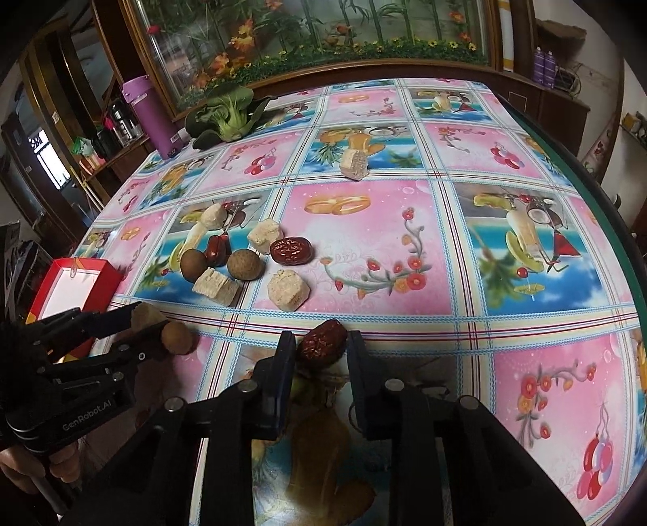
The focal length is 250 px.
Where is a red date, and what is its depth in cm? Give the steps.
Location: (288, 251)
Edge pixels: (269, 251), (313, 251)
Apparent span = 313 - 269 = 44 px
True span: about 2.9 cm
Distance = focal length * true span / apparent span = 250 * 2.9 / 44 = 16.5 cm
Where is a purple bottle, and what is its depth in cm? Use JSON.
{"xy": [169, 145], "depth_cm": 41.3}
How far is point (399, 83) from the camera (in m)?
0.347
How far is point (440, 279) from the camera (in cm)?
13.7
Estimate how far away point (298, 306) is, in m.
0.148
